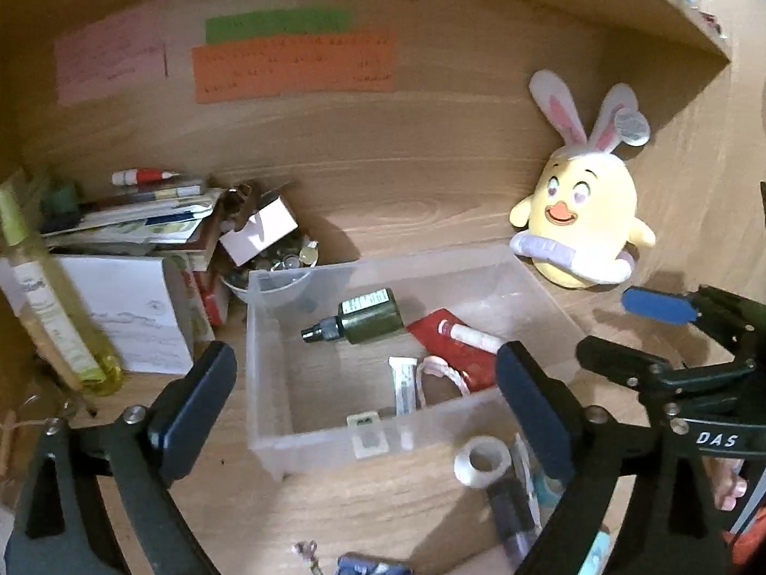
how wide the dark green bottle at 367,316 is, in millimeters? Close to 42 millimeters.
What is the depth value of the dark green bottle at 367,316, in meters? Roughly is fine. The camera is 0.29 meters from the dark green bottle at 367,316.
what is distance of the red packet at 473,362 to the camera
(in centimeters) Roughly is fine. About 28 centimeters from the camera.
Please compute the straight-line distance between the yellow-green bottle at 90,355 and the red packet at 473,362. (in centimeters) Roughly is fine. It comes to 35 centimeters.
